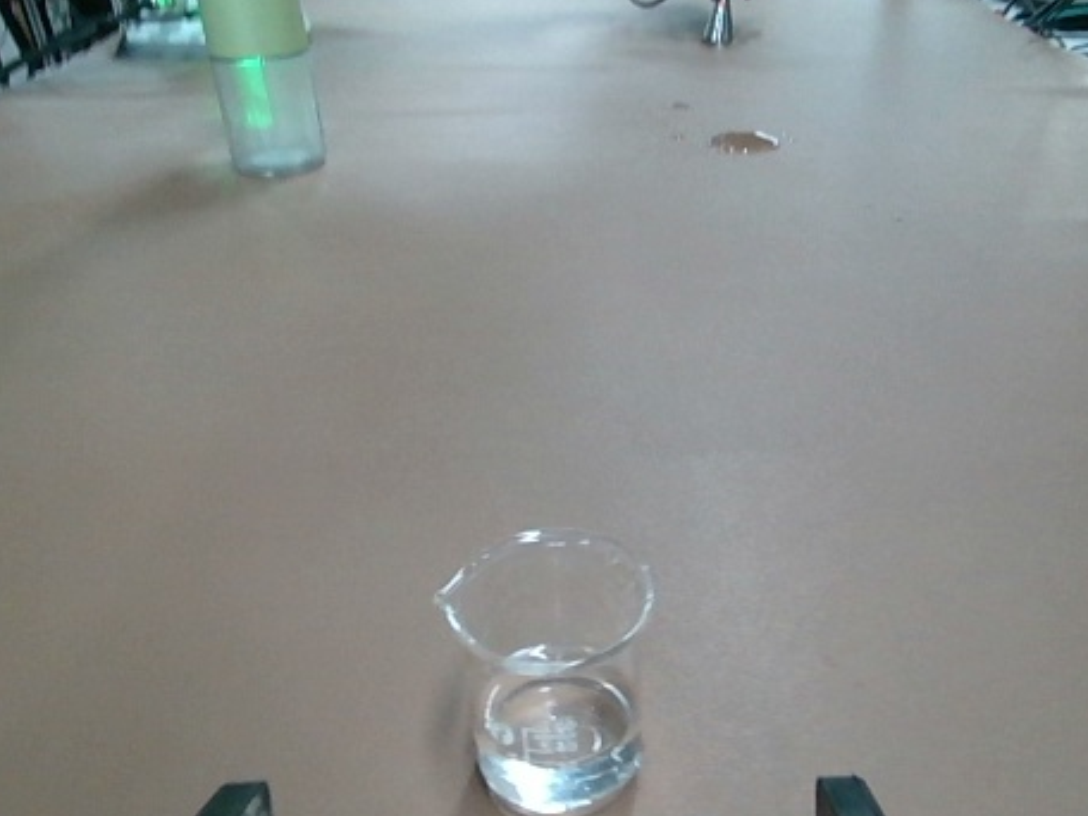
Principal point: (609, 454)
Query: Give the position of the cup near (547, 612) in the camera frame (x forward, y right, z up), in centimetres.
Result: (30.5, -2.0, -5.2)
